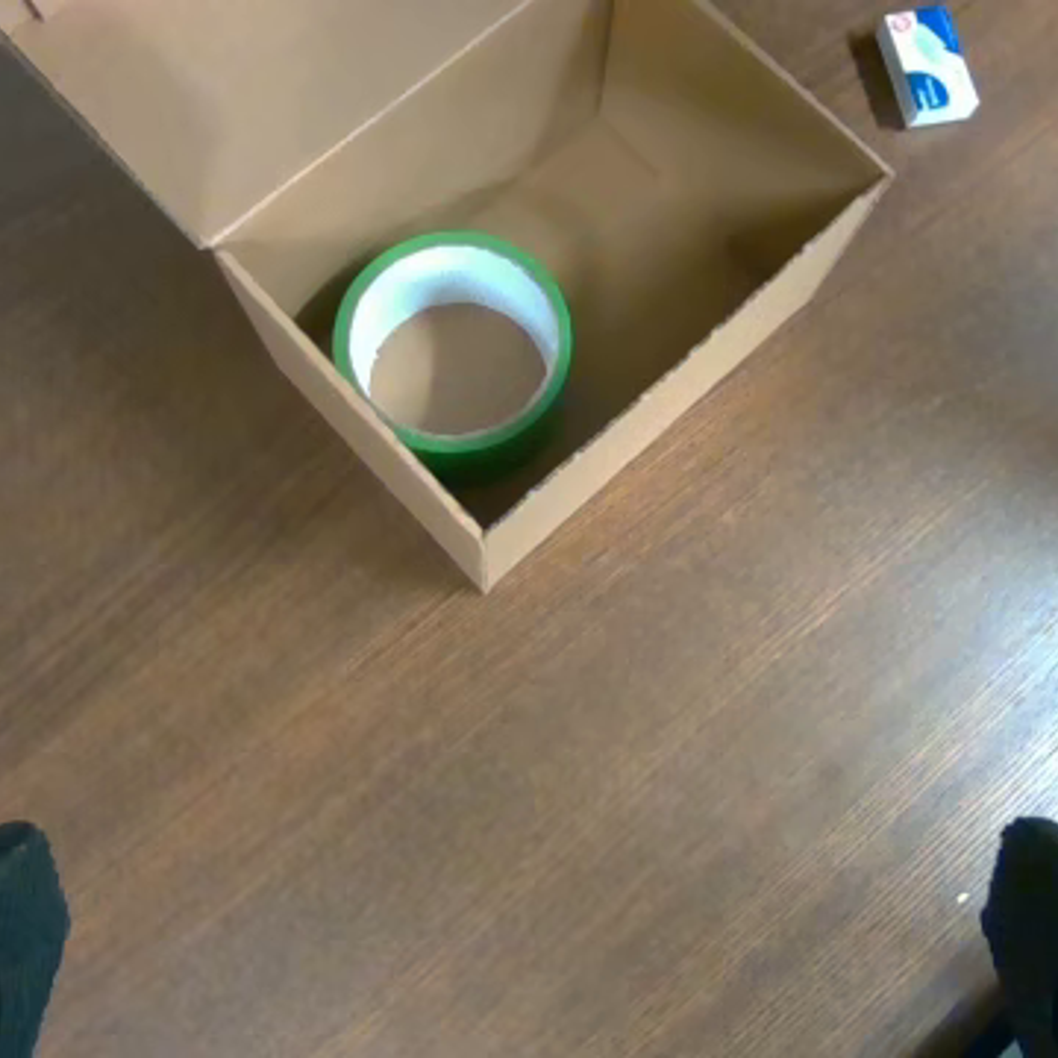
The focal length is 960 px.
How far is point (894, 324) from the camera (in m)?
0.422
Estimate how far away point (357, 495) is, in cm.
39.8
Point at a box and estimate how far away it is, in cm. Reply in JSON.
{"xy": [936, 92], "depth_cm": 43.1}
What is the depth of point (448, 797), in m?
0.374
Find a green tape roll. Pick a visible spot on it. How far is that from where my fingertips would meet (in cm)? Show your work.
Where the fingertips would meet: pixel (528, 868), depth ≈ 9.5 cm
Green tape roll: pixel (439, 268), depth ≈ 38.9 cm
Ahead = object depth − fingertip depth = 38.9 − 9.5 = 29.4 cm
Right of the fingertips ≈ -3.9 cm
Down from the fingertips ≈ -14.0 cm
Distance = √(ahead² + right² + down²) = √(29.4² + (-3.9)² + (-14.0)²) = 32.8 cm
